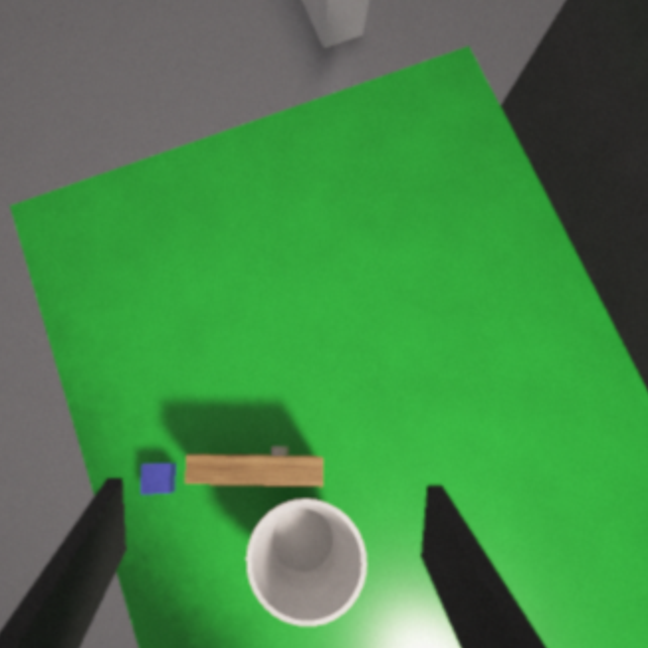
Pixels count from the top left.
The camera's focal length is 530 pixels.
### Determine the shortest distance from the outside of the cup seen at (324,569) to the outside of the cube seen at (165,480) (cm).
10

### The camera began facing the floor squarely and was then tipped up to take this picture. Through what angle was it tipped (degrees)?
14

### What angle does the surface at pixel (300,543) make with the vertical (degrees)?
90

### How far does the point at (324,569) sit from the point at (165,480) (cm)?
17

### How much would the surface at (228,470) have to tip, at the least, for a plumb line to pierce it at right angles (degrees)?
0

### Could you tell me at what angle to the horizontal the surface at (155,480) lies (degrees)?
0

